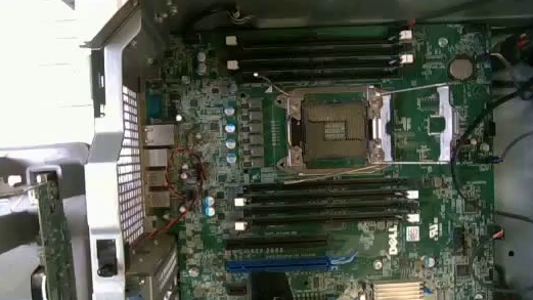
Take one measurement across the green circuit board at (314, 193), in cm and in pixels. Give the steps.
Actual span: about 26.6 cm
Edges: (201, 196), (493, 189)
Span in the image = sqrt((493 - 201)^2 + (196 - 189)^2) = 292 px
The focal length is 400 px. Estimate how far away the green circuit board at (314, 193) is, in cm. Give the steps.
Distance = focal length * actual span / span in the image = 400 * 26.6 / 292 = 36.4 cm
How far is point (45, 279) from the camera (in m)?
0.298
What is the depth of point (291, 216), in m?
0.361
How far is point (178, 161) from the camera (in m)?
0.361
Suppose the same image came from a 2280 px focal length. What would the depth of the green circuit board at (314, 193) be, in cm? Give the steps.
Distance = focal length * actual span / span in the image = 2280 * 26.6 / 292 = 207.7 cm
